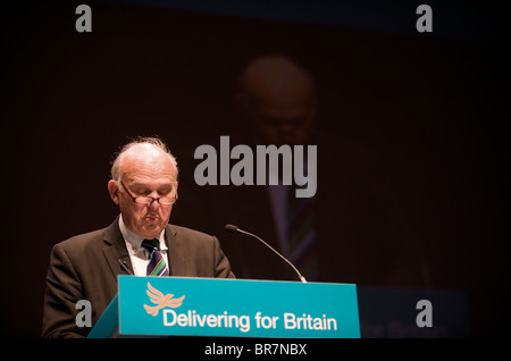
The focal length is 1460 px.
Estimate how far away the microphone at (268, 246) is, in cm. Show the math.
Edge pixels: (226, 224), (307, 281)
Physical size across the view ≈ 45.8 cm
Size in the image = √((307 − 226)² + (281 − 224)²) = 99 px
Distance from the camera = focal length × physical size / size in the image = 1460 × 45.8 / 99 = 675.4 cm
